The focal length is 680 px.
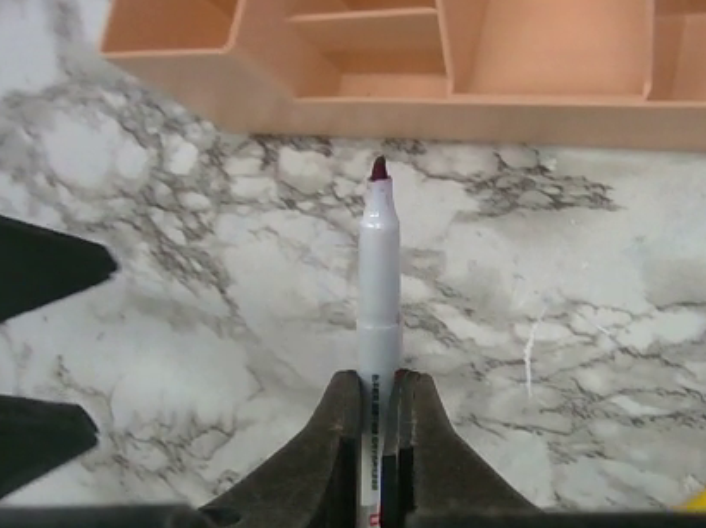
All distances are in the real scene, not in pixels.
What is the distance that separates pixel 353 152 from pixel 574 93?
4.81 inches

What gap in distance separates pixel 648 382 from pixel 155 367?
264mm

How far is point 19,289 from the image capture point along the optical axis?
26.5cm

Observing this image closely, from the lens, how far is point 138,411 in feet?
1.27

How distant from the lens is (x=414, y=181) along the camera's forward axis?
33.2 centimetres

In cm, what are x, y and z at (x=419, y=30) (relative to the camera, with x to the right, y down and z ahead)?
(2.8, -9.9, 29.0)

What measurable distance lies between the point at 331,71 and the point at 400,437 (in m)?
0.27

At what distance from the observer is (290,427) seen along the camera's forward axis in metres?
0.33

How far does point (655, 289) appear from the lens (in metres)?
0.26

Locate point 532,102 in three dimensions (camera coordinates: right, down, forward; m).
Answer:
(0.070, -0.063, 0.263)

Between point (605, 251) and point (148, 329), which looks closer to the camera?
point (605, 251)

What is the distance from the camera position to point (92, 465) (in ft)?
1.30

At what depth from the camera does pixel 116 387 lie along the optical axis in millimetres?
402

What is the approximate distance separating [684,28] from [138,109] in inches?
12.79

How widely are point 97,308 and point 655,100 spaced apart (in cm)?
33.4

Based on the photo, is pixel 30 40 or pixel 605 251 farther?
pixel 30 40

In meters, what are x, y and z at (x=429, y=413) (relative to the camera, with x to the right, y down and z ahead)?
(0.013, 0.025, 0.112)

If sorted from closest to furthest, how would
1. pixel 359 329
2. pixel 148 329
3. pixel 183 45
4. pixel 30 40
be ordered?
pixel 359 329 → pixel 183 45 → pixel 148 329 → pixel 30 40

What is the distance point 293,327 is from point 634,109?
19.1cm

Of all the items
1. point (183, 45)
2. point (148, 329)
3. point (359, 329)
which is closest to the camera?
point (359, 329)

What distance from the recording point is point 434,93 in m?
0.32

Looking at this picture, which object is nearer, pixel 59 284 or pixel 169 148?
pixel 59 284

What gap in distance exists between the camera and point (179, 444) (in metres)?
0.37
